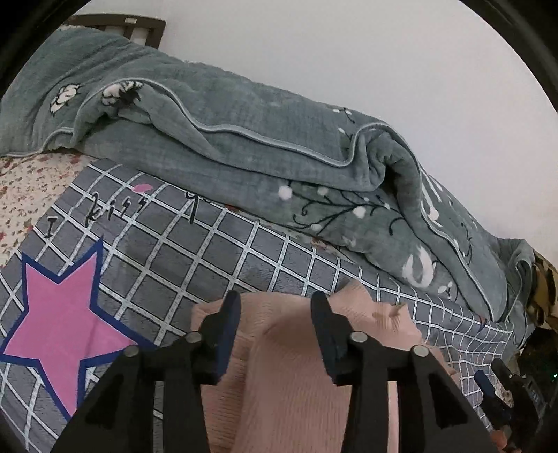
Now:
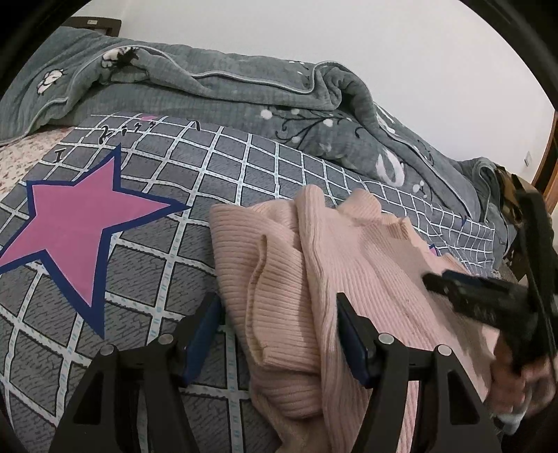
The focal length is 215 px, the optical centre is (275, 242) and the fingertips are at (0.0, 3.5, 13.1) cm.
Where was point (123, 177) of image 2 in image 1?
[101, 288]
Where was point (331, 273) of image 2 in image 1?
out of view
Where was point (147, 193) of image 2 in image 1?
[119, 321]
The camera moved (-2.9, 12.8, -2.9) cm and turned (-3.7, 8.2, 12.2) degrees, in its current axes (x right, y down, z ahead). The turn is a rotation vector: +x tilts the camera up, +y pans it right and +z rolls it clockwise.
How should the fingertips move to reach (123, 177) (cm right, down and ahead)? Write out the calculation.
Same point in image 1: (101, 288)
Lens distortion: too large to triangulate
Depth ~ 15.4 cm
Right of the camera ~ -13.9 cm
Down from the camera ~ -5.9 cm
From the fingertips = (right, down, depth) - fingertips = (-13.9, -5.9, 15.4) - (0.0, 3.5, 13.1) = (-13.9, -9.4, 2.3) cm
Would closing now pinch that exact spot? no
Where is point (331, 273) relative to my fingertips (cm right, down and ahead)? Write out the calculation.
Same point in image 1: out of view, so can't triangulate
Depth ~ 11.8 cm
Right of the camera = (x - centre x) * depth / focal length = (331 - 275) * 11.8 / 215 = 3.1 cm
Down from the camera = (y - centre y) * depth / focal length = (273 - 242) * 11.8 / 215 = 1.7 cm
From the fingertips = (right, down, depth) - fingertips = (3.1, 1.7, 11.8) - (0.0, 3.5, 13.1) = (3.1, -1.8, -1.3) cm
Would closing now pinch that exact spot? no
